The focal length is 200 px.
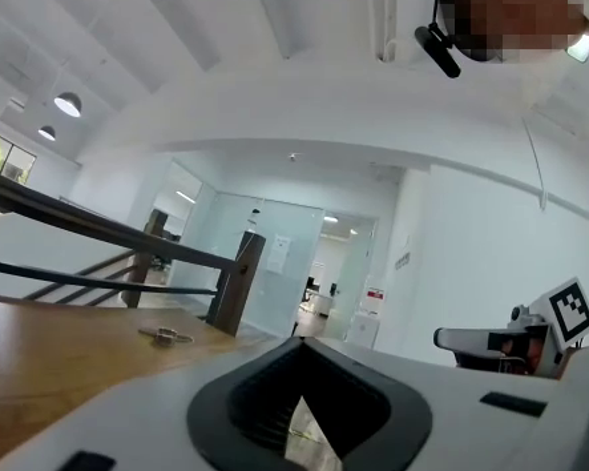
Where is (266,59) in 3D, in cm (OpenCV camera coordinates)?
(-38.8, -239.1, 220.8)

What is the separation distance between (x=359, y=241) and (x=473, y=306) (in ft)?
8.747

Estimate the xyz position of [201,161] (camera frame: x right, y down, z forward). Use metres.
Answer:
(-1.865, -1.484, 3.704)

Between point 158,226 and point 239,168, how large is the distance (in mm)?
2594

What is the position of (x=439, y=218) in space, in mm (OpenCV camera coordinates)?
(1038, -124, 1249)

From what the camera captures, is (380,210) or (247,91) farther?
(380,210)

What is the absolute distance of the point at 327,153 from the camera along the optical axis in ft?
5.759

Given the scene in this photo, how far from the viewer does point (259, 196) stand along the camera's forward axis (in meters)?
3.970

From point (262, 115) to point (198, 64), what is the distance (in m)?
1.935

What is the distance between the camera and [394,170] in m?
3.269

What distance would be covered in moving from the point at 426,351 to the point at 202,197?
14.290 feet

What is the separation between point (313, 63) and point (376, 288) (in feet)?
9.165

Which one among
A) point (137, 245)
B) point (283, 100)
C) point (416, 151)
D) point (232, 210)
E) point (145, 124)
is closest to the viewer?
point (137, 245)

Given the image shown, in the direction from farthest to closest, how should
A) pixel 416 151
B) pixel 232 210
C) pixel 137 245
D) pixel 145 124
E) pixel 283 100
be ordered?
1. pixel 232 210
2. pixel 145 124
3. pixel 283 100
4. pixel 416 151
5. pixel 137 245

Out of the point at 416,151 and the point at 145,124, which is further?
the point at 145,124

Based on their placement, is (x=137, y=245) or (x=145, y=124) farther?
(x=145, y=124)

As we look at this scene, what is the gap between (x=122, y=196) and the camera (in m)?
2.756

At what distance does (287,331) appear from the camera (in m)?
3.303

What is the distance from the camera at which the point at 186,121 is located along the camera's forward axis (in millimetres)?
2279

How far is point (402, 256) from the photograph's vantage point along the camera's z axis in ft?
6.161

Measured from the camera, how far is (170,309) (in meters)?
0.809

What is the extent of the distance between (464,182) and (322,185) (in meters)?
2.619

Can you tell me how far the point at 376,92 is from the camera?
1.591m
